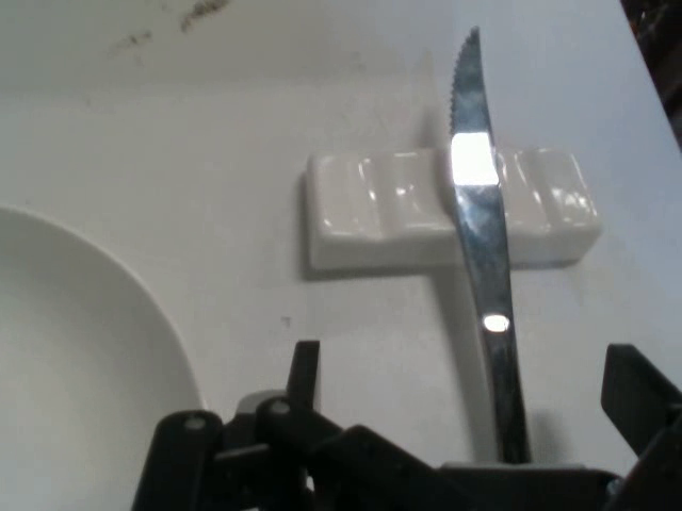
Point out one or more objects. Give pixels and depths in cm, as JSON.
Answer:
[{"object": "knife", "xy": [486, 278], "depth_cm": 21.6}]

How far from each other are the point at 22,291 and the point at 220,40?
133 mm

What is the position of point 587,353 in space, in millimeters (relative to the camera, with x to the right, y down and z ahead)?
(85, 35, 225)

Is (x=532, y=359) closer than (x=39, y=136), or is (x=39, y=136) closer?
(x=532, y=359)

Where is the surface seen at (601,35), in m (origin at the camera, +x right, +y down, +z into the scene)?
(0.119, -0.101, 0.299)

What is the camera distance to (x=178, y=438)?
11.5cm

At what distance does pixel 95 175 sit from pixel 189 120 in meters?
0.041

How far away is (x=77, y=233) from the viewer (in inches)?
7.85

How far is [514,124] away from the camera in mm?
270

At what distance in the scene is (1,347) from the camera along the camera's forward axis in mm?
199

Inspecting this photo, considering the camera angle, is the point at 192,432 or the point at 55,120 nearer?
the point at 192,432

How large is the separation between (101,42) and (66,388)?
14.7 centimetres

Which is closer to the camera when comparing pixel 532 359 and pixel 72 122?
pixel 532 359

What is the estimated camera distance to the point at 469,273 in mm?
218

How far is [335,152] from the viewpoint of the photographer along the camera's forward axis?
0.235 meters

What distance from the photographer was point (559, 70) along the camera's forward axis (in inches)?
11.28

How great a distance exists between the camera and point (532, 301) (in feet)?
0.762

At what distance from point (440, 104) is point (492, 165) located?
54 millimetres
